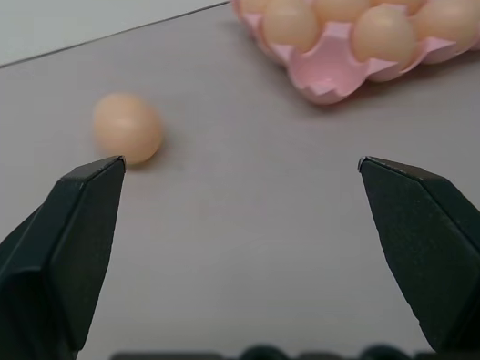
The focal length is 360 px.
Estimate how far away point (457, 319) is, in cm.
6.4
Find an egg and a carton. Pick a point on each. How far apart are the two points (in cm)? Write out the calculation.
Egg: pixel (127, 127), depth ~ 19.6 cm
Carton: pixel (331, 66), depth ~ 23.9 cm
Difference across the image ~ 13.4 cm
Depth difference = 23.9 - 19.6 = 4.3 cm
Distance = sqrt(difference across the image**2 + depth difference**2) = sqrt(13.4**2 + 4.3**2) = 14.1 cm
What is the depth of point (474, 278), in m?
0.06
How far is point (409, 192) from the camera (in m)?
0.08
